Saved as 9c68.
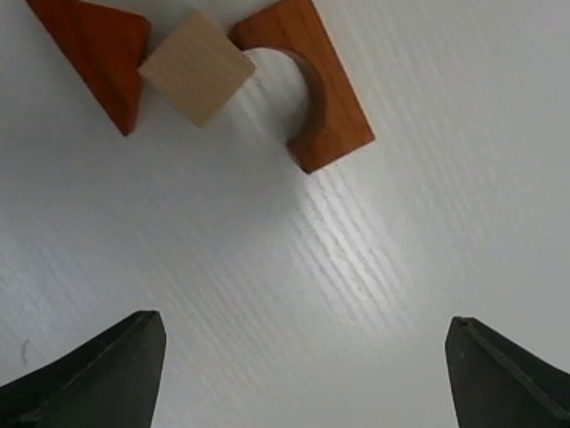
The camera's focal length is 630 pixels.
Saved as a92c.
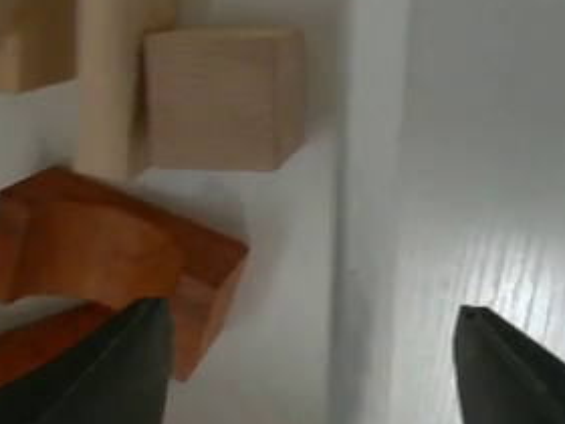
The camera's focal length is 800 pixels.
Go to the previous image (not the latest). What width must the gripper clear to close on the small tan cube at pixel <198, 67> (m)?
The span of the small tan cube at pixel <198, 67> from edge to edge is 0.029 meters.
